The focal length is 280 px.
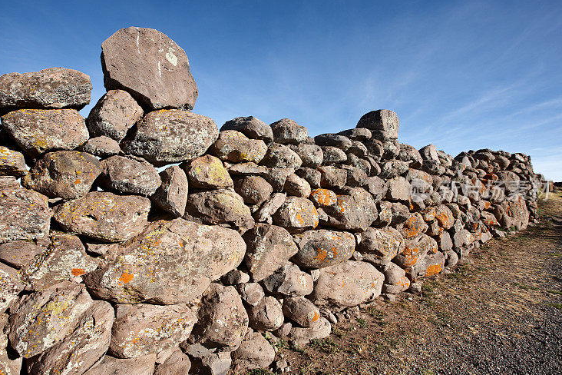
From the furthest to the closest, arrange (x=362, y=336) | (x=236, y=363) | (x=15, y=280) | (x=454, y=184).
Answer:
(x=454, y=184) → (x=362, y=336) → (x=236, y=363) → (x=15, y=280)

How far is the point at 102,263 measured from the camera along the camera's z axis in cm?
287

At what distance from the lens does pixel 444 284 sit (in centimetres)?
636

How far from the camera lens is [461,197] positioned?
8.60m

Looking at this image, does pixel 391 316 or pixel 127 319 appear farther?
pixel 391 316

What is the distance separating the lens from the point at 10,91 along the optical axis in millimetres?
2678

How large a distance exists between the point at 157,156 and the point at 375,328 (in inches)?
162

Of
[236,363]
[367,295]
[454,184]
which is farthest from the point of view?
[454,184]

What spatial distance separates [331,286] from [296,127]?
2.67 m

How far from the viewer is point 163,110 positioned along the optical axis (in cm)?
345

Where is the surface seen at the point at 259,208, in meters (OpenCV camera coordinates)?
(-0.31, 0.31, 4.09)

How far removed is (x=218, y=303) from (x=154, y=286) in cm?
84

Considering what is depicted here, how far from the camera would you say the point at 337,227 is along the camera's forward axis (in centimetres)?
492

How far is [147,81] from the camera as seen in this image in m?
3.38

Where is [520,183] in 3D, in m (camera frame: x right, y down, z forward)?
(9.81, -0.17, 11.90)

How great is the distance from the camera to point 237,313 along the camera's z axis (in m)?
3.58

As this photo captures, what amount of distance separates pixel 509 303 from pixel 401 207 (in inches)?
99.1

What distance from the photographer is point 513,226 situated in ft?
35.1

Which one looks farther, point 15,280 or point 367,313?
point 367,313

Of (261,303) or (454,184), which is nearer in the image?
(261,303)

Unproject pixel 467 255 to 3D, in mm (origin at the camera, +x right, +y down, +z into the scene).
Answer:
(5295, 1939, 8218)

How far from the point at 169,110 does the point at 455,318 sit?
218 inches

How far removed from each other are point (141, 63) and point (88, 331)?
2949mm
